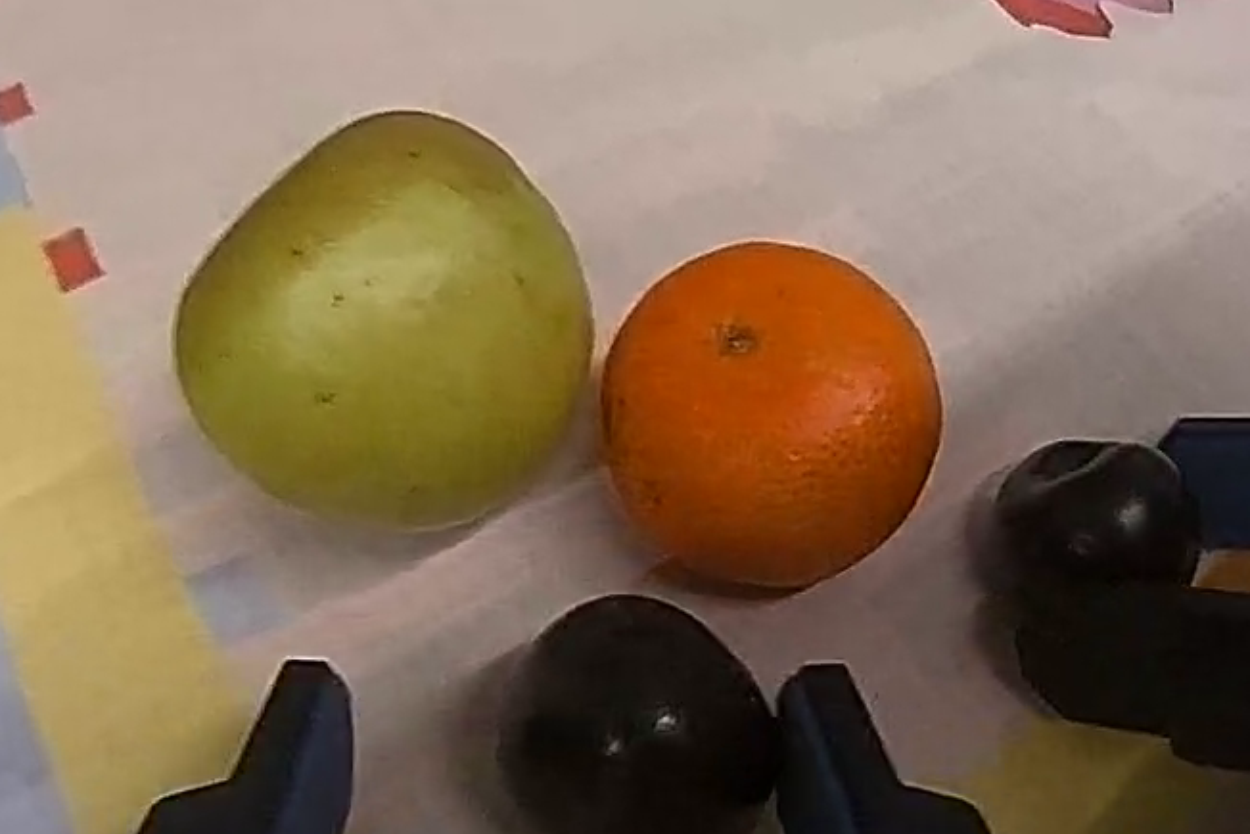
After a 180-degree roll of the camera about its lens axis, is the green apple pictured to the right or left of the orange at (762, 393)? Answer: right
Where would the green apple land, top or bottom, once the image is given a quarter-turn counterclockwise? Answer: bottom
